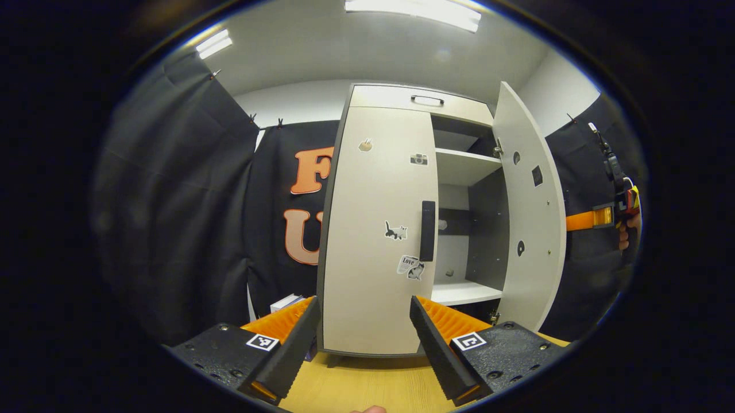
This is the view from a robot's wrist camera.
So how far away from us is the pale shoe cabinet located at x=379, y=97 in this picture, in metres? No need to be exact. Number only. 0.51
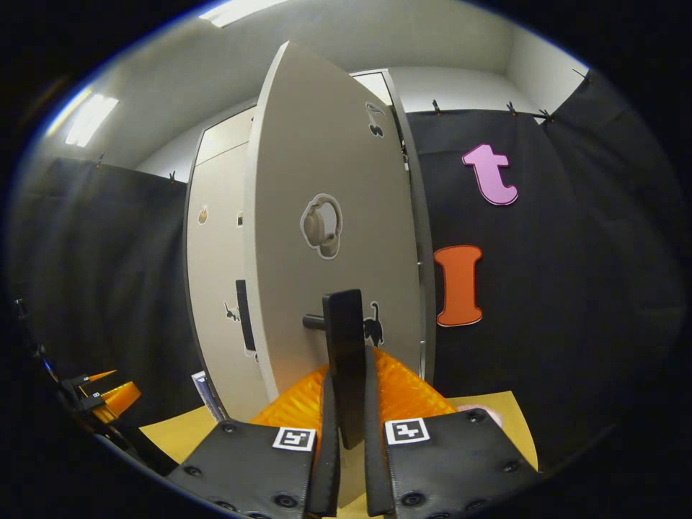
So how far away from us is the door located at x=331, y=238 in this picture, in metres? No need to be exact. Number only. 0.17
